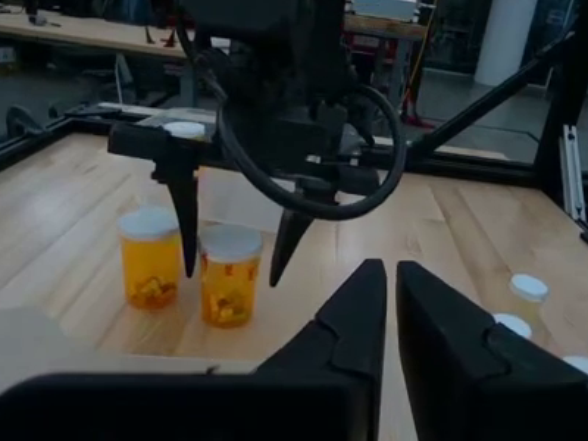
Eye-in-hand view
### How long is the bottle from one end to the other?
7.8 centimeters

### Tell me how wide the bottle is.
4.1 centimeters

